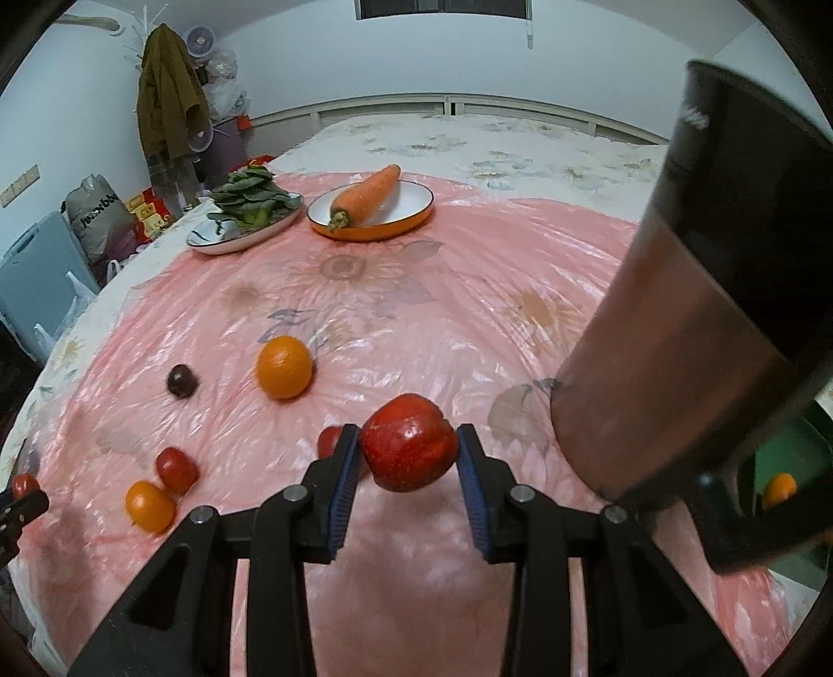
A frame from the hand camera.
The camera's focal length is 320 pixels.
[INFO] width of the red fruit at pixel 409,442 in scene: 30 mm.
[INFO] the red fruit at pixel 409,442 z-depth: 98 mm.
